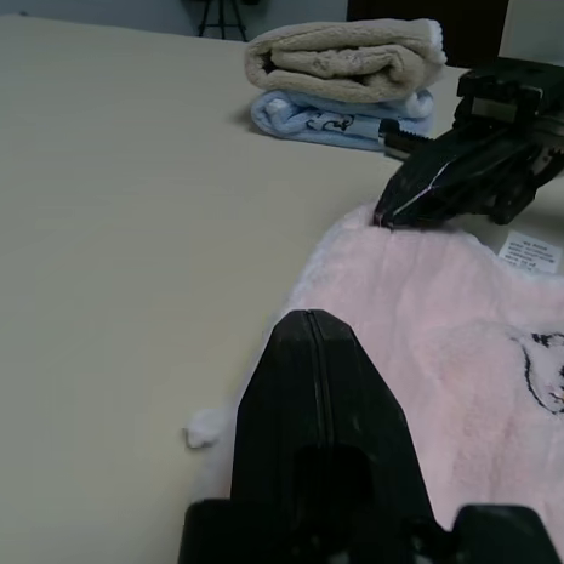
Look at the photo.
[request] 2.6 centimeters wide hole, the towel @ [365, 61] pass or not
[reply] no
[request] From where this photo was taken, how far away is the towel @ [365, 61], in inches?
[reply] approximately 14.9 inches
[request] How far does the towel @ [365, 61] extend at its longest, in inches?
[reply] approximately 6.6 inches
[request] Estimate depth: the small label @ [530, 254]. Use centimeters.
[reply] approximately 29.6 centimeters
